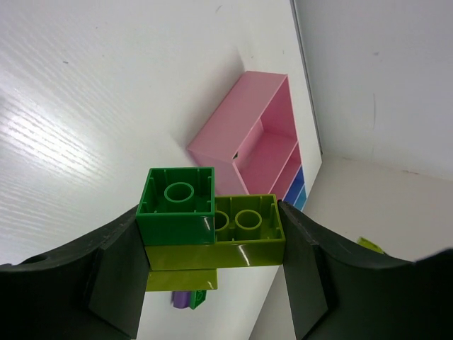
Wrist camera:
> Give me the width of the green lego located at 175,212, please.
[a] 6.5 cm
[b] 24.9 cm
[c] 3.3 cm
[d] 12.7 cm
c
> Estimate depth: the green lego located at 175,212.
[a] 12.6 cm
[b] 20.3 cm
a
